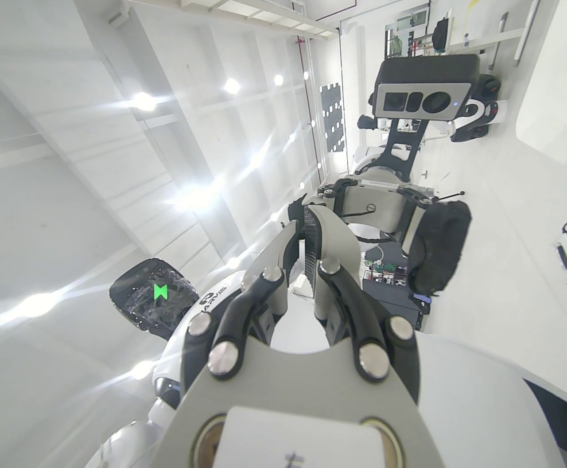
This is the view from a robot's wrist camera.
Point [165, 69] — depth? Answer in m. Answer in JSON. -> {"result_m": 3.56}
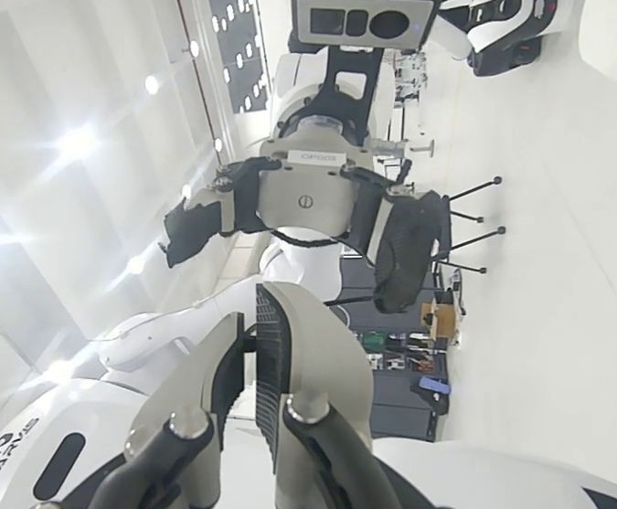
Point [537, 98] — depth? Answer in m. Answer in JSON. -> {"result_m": 2.82}
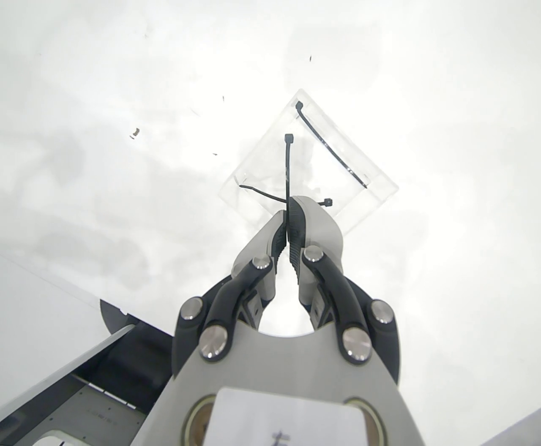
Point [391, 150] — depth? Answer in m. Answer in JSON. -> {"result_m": 0.16}
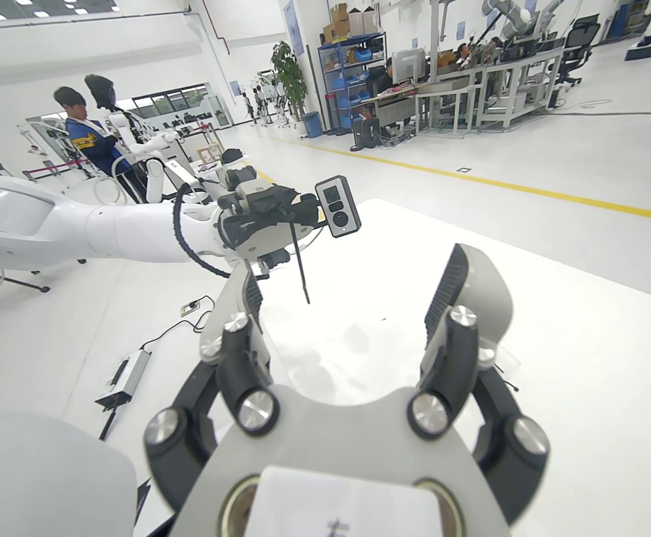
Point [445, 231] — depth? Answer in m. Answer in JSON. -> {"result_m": 0.66}
